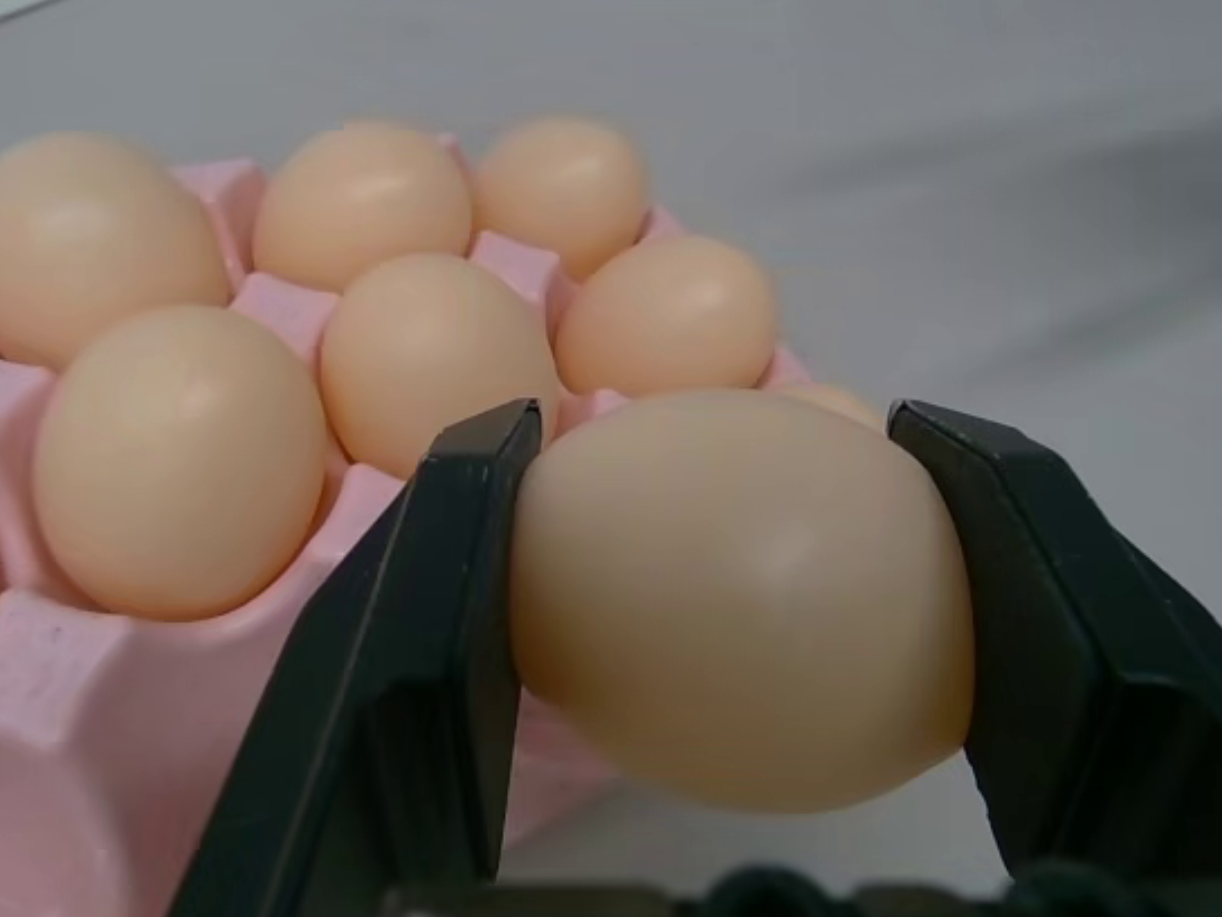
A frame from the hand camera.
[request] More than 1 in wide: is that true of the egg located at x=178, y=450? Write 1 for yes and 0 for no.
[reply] 1
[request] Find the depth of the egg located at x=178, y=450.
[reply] 11.2 cm.
